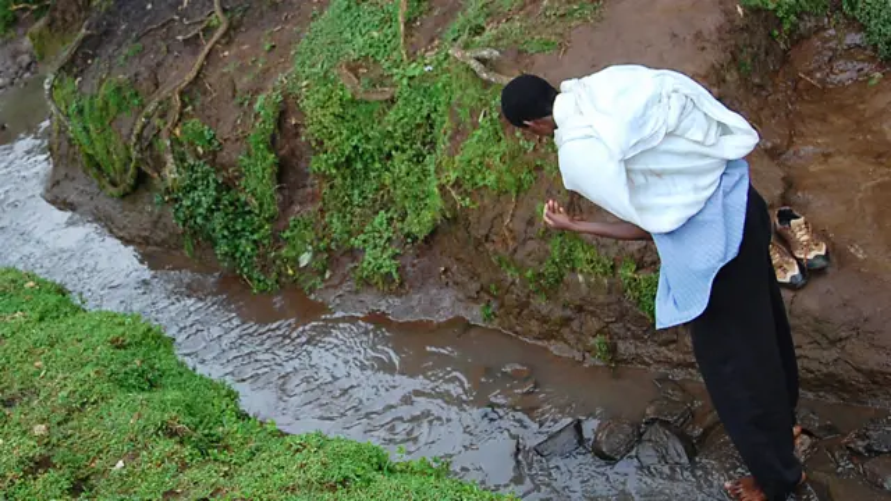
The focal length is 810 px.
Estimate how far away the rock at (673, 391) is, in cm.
489.8
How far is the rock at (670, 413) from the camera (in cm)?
468.4
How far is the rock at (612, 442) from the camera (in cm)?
456.2
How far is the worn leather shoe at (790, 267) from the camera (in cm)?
449.2
